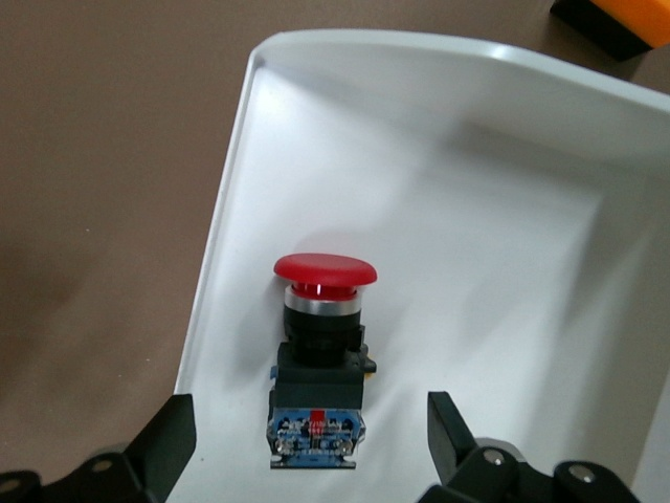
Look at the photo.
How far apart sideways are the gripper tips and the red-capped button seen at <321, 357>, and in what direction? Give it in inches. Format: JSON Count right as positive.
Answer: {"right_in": 0.2}
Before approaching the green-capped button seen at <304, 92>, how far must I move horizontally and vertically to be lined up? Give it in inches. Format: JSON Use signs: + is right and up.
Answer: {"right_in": null, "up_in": null}
